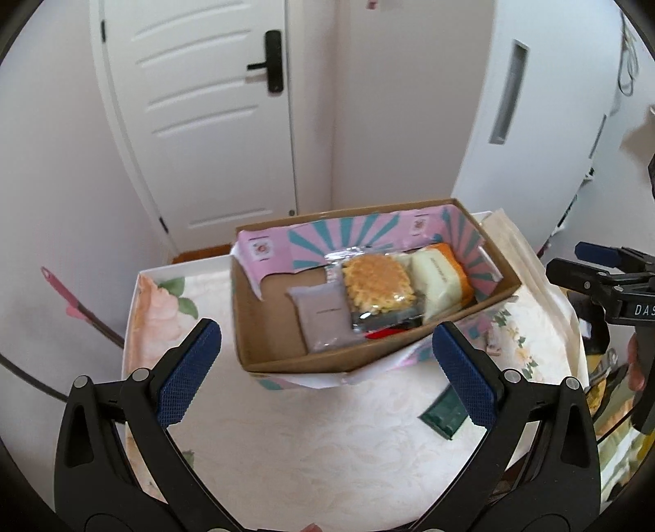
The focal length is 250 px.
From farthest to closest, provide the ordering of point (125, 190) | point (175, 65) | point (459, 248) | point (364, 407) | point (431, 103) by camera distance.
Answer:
1. point (125, 190)
2. point (175, 65)
3. point (431, 103)
4. point (459, 248)
5. point (364, 407)

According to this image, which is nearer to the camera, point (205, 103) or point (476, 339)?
point (476, 339)

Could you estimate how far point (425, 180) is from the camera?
49.0cm

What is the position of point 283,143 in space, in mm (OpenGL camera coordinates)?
(-202, 475, -1054)

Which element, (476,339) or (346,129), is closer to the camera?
(476,339)

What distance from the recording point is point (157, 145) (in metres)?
0.86

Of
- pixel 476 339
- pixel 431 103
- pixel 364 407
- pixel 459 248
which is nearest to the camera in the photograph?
pixel 364 407

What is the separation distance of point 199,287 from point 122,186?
0.95m

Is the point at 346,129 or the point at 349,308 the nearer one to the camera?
the point at 349,308

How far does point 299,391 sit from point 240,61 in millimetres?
1048

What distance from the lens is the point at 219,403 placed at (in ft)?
0.79

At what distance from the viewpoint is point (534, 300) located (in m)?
0.33

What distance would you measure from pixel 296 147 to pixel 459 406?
112.0 cm

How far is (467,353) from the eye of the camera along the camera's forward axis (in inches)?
3.19

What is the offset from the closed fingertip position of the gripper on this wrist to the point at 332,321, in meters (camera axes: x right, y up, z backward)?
(0.005, -0.048, -0.150)

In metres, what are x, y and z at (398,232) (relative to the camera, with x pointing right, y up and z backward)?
(0.101, 0.024, -0.352)

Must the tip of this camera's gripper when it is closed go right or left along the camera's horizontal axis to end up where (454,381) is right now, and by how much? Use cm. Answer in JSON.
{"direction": "right", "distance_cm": 5.2}

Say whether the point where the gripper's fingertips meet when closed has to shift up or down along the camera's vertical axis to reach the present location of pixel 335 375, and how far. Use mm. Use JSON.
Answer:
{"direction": "down", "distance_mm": 77}

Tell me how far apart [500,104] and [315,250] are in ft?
1.26

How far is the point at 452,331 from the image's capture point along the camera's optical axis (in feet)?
0.32

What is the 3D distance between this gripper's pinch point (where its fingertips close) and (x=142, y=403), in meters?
0.10

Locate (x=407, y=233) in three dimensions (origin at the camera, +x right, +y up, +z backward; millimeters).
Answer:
(117, 24, -357)

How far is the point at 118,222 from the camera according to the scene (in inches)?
31.62

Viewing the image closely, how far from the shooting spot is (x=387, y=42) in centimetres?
44.5

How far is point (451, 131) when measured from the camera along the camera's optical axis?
36.8cm

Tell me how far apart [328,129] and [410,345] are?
1.06 metres

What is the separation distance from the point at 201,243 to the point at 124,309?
656 millimetres
